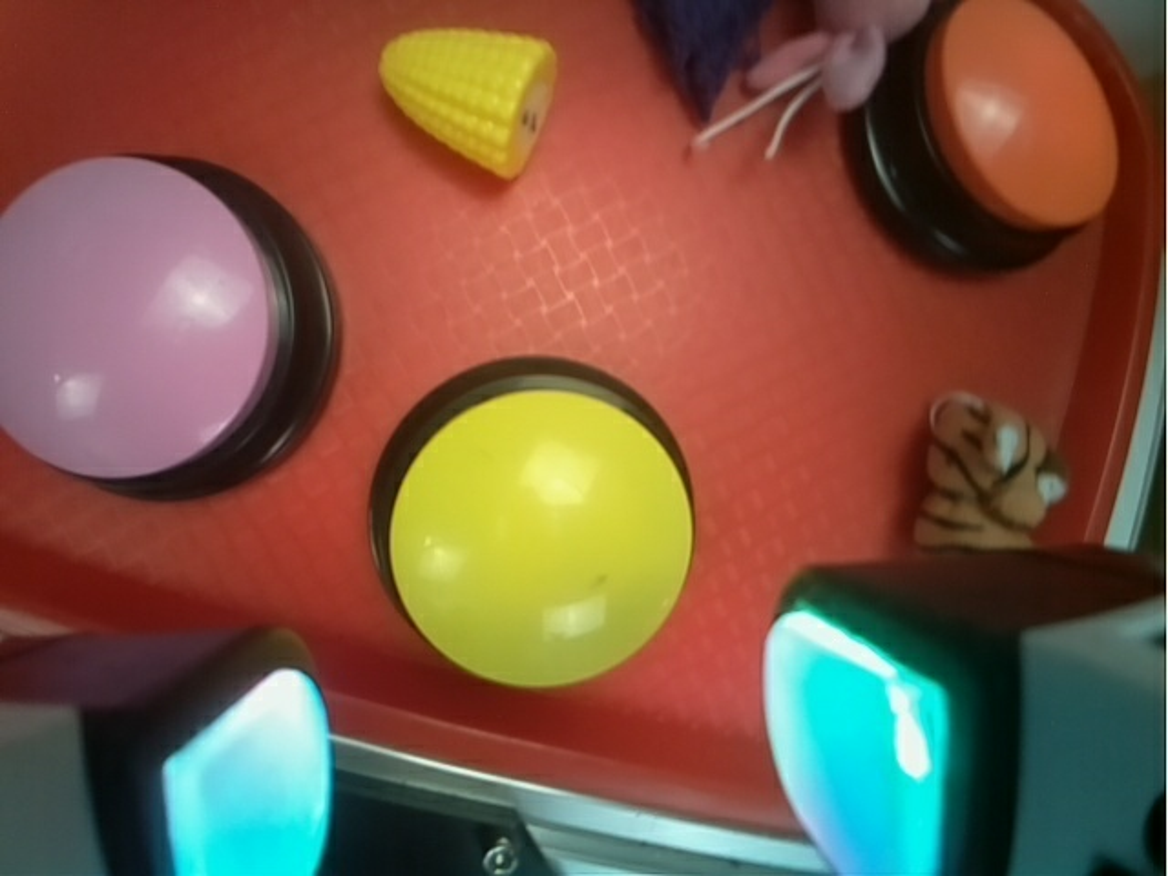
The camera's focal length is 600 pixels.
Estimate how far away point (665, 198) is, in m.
0.167
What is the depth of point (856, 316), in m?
0.177
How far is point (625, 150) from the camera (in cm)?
16.5
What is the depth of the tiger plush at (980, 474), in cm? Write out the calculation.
Actual span ≈ 3.6 cm
Opposite edges: (928, 468), (1065, 486)
Apparent span = √((1065 - 928)² + (486 - 468)²) = 138 px
Depth = focal length × actual span / apparent span = 600 × 3.6 / 138 = 15.7 cm
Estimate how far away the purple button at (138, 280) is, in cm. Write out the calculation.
Actual span ≈ 6.8 cm
Opposite edges: (138, 159), (138, 475)
Apparent span = 475 - 159 = 316 px
Depth = focal length × actual span / apparent span = 600 × 6.8 / 316 = 12.9 cm
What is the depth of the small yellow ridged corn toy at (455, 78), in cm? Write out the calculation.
Actual span ≈ 4.3 cm
Opposite edges: (385, 46), (545, 119)
Apparent span = √((545 - 385)² + (119 - 46)²) = 176 px
Depth = focal length × actual span / apparent span = 600 × 4.3 / 176 = 14.7 cm
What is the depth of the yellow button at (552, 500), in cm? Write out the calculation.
Actual span ≈ 6.9 cm
Opposite edges: (493, 680), (588, 396)
Apparent span = √((588 - 493)² + (680 - 396)²) = 299 px
Depth = focal length × actual span / apparent span = 600 × 6.9 / 299 = 13.8 cm
